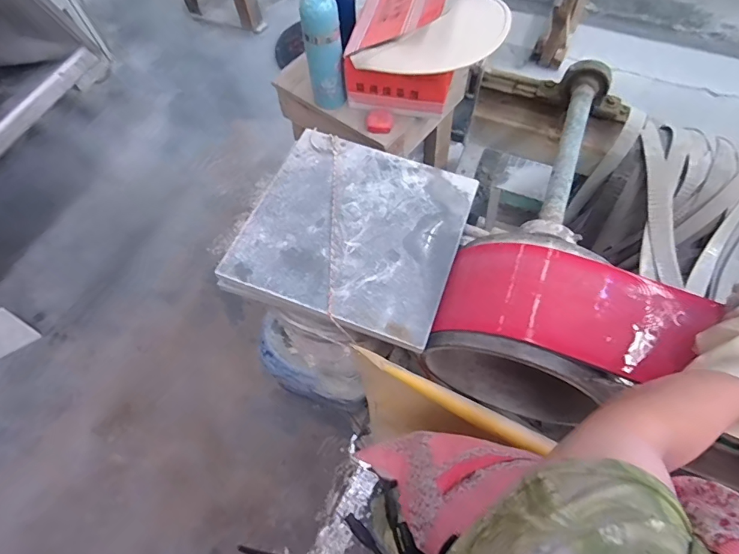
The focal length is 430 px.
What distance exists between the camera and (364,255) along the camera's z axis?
647 mm

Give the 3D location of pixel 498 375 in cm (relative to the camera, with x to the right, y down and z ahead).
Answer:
(22.4, 17.2, 75.1)

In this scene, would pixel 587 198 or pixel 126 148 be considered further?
pixel 126 148

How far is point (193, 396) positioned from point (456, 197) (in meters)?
1.006

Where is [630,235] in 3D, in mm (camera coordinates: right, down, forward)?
(640, -102, 1055)

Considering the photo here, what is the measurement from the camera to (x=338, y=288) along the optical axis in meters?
0.618

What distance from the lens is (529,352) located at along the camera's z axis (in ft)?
1.719

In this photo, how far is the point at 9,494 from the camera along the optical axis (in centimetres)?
114.9

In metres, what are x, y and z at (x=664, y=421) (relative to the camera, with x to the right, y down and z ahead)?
(0.211, 0.104, 0.309)

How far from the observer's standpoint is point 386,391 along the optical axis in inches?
30.64

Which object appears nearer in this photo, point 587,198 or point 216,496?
point 587,198

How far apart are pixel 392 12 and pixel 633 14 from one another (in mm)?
1918

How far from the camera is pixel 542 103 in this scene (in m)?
0.983

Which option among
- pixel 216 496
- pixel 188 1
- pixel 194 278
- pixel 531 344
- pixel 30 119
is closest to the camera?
pixel 531 344

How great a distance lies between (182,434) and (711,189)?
4.753 feet

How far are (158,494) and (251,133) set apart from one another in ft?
4.341

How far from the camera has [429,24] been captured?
2.272 ft

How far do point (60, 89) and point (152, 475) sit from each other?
3.300 ft

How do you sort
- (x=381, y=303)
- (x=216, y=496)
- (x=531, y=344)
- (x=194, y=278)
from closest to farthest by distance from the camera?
(x=531, y=344), (x=381, y=303), (x=216, y=496), (x=194, y=278)

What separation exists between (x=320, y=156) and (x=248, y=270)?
9.61 inches

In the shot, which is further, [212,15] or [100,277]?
[212,15]

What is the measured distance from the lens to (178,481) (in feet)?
3.847

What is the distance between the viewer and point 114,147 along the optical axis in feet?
5.676
